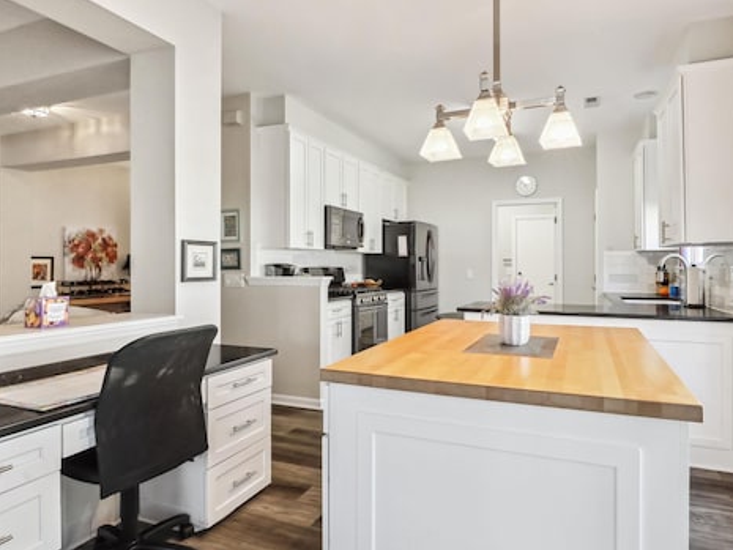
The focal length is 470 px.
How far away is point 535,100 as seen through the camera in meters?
4.20

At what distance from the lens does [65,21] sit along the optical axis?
2284 millimetres

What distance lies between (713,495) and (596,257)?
338 cm

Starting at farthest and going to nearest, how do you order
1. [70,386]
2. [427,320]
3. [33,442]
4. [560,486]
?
1. [427,320]
2. [70,386]
3. [33,442]
4. [560,486]

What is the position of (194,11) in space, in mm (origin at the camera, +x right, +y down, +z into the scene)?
(-944, -1464, 2631)

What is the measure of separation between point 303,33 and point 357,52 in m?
0.43

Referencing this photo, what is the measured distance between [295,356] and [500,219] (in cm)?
367

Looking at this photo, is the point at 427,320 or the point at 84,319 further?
the point at 427,320

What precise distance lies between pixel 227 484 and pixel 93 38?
235 cm

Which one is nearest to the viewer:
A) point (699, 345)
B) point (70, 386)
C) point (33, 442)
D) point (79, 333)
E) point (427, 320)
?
point (33, 442)

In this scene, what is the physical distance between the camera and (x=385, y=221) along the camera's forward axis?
6.04 meters

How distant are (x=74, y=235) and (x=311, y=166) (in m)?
3.56

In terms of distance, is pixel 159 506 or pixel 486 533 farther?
pixel 159 506

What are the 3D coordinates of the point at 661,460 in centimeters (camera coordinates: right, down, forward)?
(69, 44, 107)

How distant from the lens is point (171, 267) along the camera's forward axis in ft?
8.42

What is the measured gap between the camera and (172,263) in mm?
2563

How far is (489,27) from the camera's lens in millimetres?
2877

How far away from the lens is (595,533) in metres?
1.14

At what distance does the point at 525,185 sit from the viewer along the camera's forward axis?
613 centimetres

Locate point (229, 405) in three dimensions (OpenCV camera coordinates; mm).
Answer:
(-625, 601, 2252)

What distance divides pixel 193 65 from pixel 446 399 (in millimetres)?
2322

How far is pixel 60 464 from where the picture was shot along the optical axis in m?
1.57

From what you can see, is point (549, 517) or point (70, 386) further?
point (70, 386)
